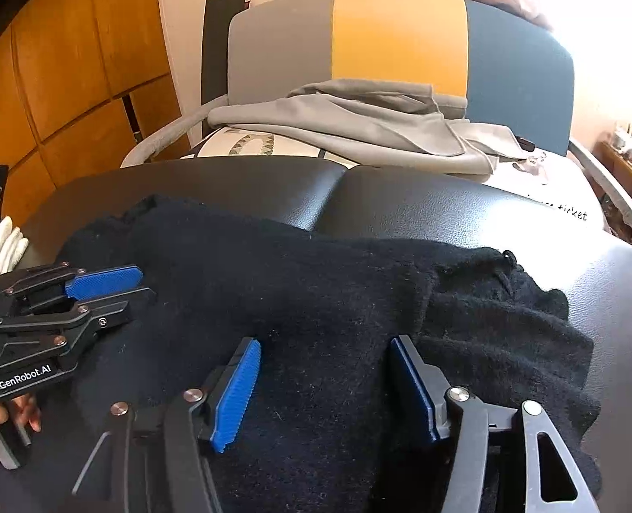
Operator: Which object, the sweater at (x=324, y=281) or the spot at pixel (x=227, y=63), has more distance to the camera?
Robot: The spot at pixel (x=227, y=63), by depth.
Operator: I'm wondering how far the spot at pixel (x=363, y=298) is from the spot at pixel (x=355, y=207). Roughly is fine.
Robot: Straight line: 4 inches.
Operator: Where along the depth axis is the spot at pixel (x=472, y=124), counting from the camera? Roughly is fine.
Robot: It's roughly 20 inches from the lens.
